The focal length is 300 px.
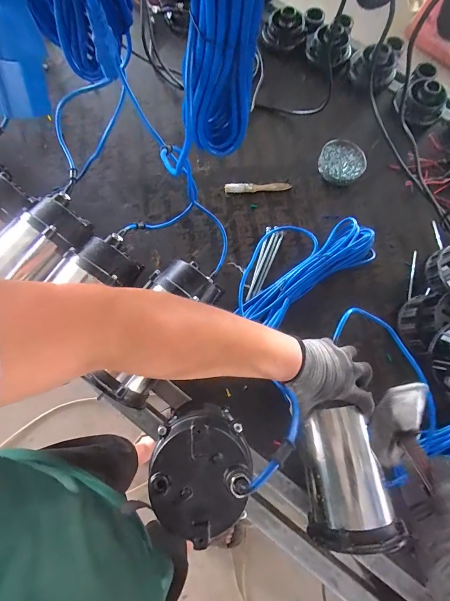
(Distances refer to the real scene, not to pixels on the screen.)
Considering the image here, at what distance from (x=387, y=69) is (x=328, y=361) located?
778mm

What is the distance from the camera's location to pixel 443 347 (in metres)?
0.57

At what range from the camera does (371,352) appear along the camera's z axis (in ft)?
2.03

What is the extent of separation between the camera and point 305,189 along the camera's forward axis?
2.339ft

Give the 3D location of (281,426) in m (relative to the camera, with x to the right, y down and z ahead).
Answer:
(0.107, 0.235, 0.572)

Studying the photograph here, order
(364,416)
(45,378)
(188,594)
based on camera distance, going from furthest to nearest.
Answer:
(188,594)
(364,416)
(45,378)

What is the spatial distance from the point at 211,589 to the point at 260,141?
1.55 m

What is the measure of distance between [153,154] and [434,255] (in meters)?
0.69

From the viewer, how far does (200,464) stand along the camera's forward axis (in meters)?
0.33

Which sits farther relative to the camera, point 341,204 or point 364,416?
point 341,204

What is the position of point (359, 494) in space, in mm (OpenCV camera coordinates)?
(196, 284, 447)

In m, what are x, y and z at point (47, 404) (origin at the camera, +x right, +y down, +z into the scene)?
(-0.753, 0.442, 1.291)

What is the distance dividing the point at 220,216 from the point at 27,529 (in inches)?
23.86

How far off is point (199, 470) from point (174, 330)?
0.16 meters

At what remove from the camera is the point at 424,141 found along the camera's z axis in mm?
723

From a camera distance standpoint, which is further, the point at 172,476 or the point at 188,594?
the point at 188,594

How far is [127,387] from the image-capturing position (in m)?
0.49

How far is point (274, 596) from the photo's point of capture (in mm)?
1174

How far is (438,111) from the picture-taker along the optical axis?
0.74 meters

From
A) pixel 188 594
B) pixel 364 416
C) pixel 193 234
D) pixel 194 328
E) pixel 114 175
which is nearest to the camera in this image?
pixel 194 328

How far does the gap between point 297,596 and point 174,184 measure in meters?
1.53

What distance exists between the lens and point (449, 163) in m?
0.73

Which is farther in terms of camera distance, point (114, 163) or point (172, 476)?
point (114, 163)
